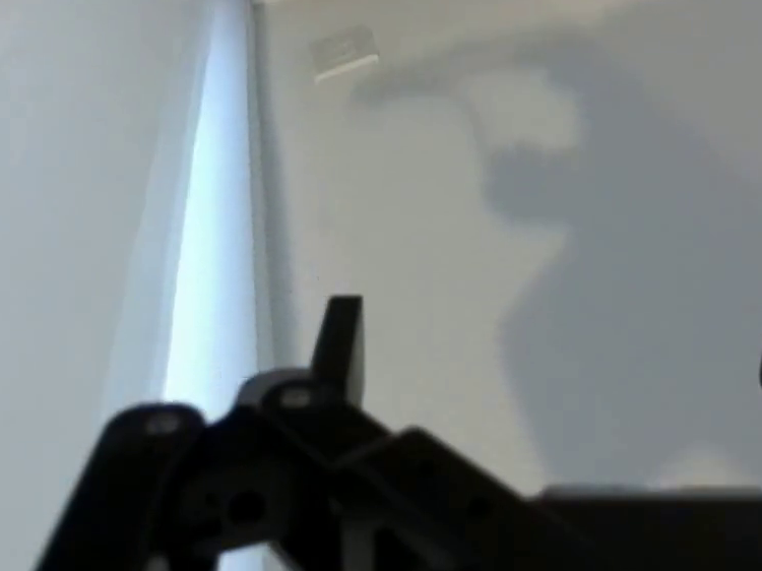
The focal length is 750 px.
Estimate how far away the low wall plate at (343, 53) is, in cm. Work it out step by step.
Real size ≈ 6.6 cm
Edges: (313, 60), (374, 41)
Size in the image = √((374 − 313)² + (60 − 41)²) = 64 px
Distance = focal length × real size ÷ size in the image = 750 × 6.6 ÷ 64 = 77.3 cm
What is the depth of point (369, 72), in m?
0.706
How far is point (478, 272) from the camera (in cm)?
42.8
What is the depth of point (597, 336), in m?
0.361
